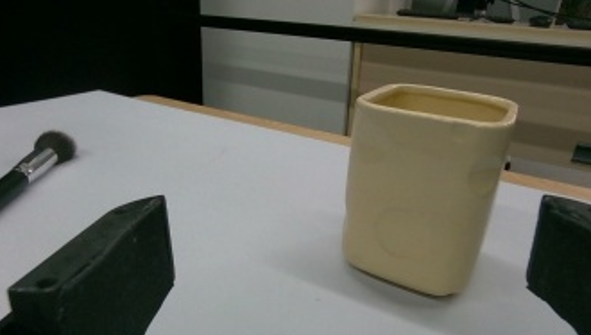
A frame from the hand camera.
Out of the point at (462,276) and the point at (573,72), which is closer in?
The point at (462,276) is closer to the camera.
Quick one: depth of the point at (95,257)? Round it.
About 7 cm from the camera.
Which has the larger distance to the camera, the point at (539,303) or the point at (273,169)?
The point at (273,169), it's more distant.
At what distance from the camera does the point at (536,67) appear? Round it.
I'd estimate 117 cm.
